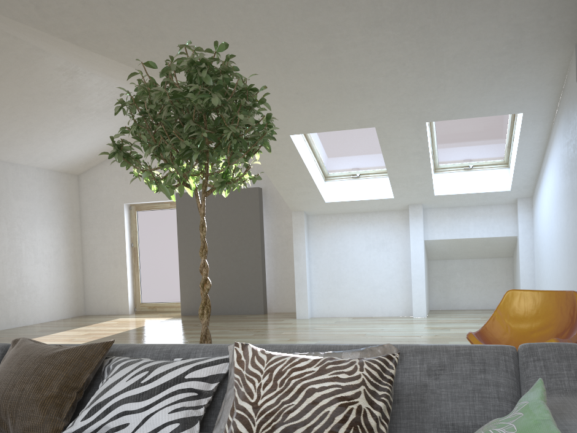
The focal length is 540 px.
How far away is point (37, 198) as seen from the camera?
397 inches

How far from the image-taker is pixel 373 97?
5960 millimetres

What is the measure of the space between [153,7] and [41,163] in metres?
5.95

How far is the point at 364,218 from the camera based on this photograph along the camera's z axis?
8.56 meters

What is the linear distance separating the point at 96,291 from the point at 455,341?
25.0 ft

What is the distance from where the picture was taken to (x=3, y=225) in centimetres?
932

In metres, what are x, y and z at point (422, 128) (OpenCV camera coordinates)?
(1.56, -1.03, 6.39)

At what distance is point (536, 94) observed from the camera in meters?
5.66

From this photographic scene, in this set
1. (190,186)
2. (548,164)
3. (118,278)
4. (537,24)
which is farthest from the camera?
(118,278)

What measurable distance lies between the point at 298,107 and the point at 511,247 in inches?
167

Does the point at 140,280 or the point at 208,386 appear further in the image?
the point at 140,280

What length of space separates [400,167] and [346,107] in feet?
4.84

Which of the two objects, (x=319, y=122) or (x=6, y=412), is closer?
(x=6, y=412)

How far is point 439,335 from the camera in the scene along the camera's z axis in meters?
6.31

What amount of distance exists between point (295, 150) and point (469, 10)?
2877mm

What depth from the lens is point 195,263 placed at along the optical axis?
32.8 feet

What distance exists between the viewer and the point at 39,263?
32.7 ft

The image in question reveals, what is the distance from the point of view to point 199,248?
32.7 ft

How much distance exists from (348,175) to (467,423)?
6700mm

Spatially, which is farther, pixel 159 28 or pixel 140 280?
pixel 140 280

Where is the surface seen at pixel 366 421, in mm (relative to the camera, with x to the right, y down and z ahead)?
(221, 586, 1506)

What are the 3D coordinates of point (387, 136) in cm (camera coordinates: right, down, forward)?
(119, -96, 660)

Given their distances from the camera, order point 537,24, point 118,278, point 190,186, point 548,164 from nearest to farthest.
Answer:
point 190,186, point 537,24, point 548,164, point 118,278
